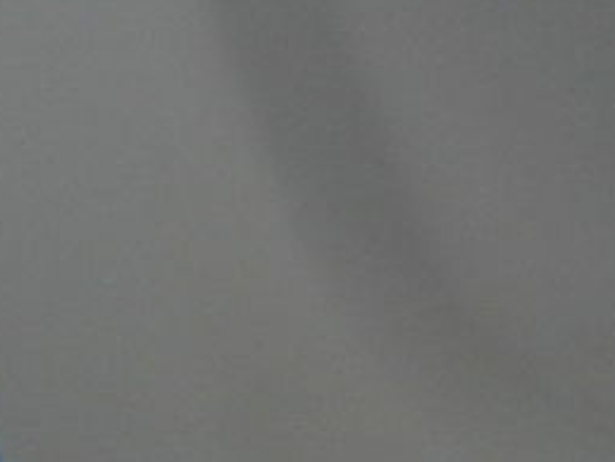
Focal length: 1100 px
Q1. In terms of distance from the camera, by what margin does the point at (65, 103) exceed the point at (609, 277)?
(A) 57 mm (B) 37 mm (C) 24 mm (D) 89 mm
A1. (A) 57 mm

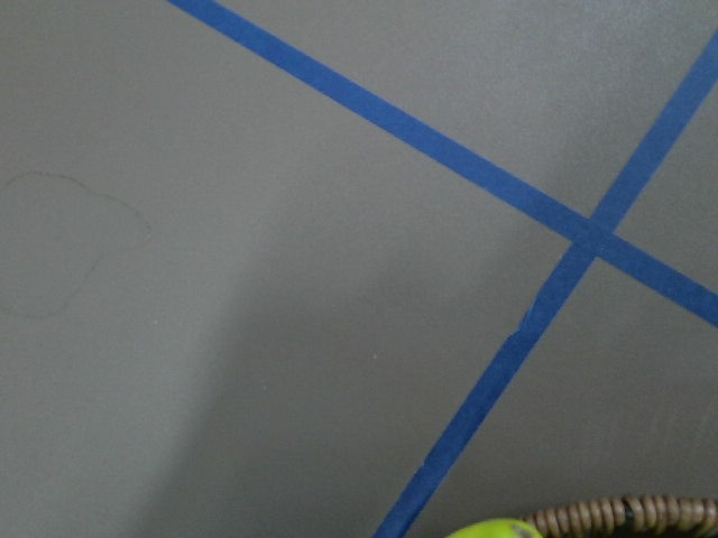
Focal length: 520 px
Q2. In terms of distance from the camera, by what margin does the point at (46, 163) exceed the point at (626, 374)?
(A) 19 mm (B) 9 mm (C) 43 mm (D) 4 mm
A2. (C) 43 mm

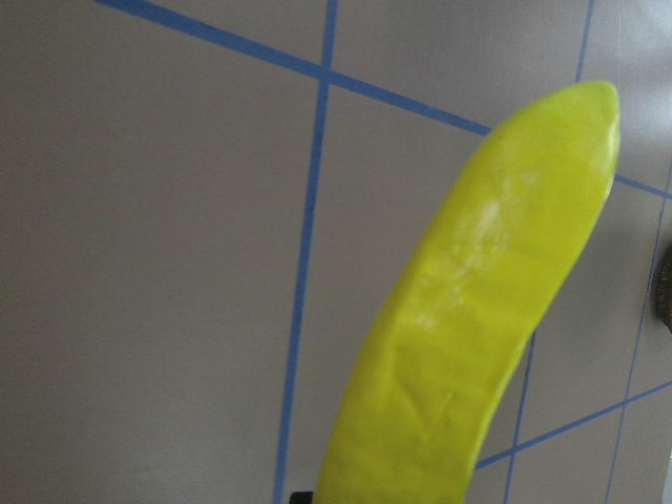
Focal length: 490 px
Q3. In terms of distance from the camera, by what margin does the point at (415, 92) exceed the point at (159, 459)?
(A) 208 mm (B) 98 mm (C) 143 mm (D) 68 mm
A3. (B) 98 mm

